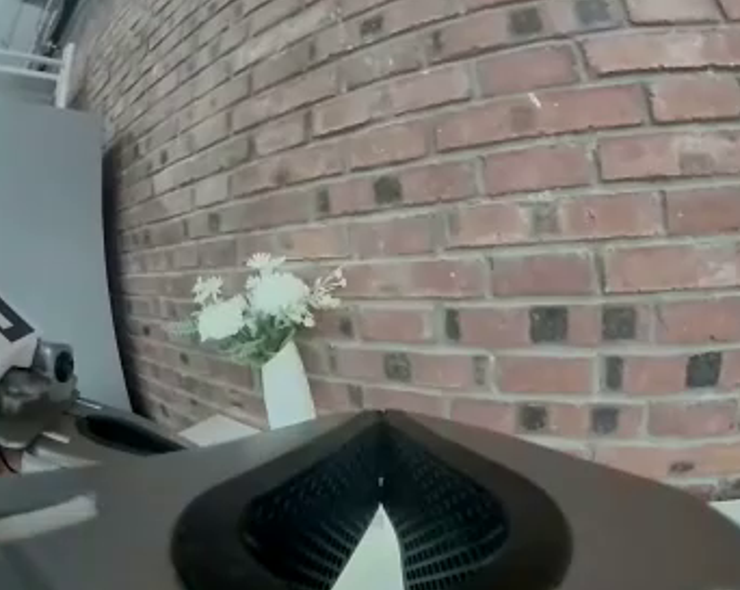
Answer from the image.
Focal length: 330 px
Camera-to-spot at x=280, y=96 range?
approximately 456 millimetres
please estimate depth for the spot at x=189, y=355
approximately 700 millimetres
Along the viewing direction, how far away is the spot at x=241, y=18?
approximately 474 millimetres
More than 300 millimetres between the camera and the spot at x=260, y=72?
yes
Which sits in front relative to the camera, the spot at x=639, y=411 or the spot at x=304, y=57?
the spot at x=639, y=411
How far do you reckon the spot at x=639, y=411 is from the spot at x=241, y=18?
approximately 879 millimetres
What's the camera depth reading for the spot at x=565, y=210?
approximately 305 millimetres
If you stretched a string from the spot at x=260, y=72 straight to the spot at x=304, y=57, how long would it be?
approximately 97 millimetres
